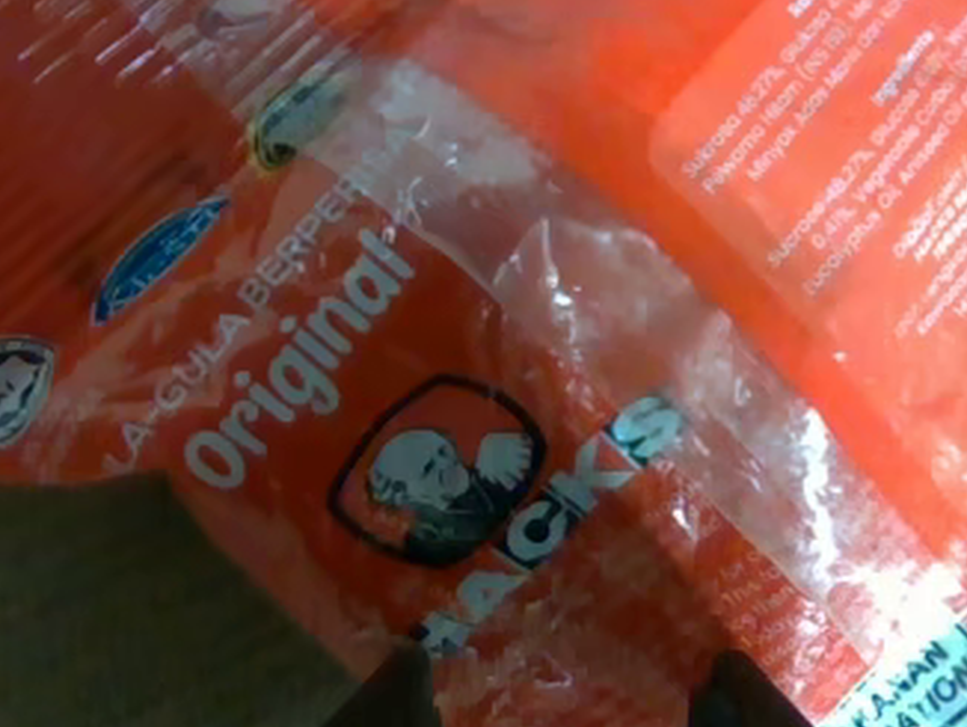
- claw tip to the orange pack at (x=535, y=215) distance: 2 inches.
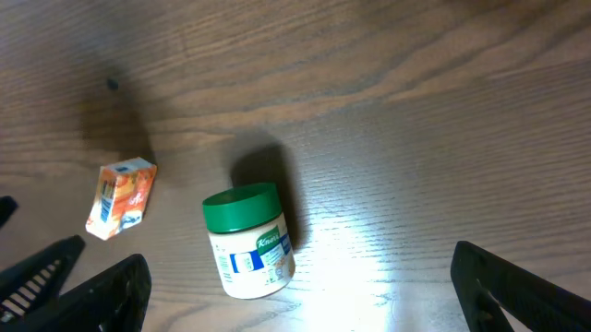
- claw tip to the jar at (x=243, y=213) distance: 6 inches.
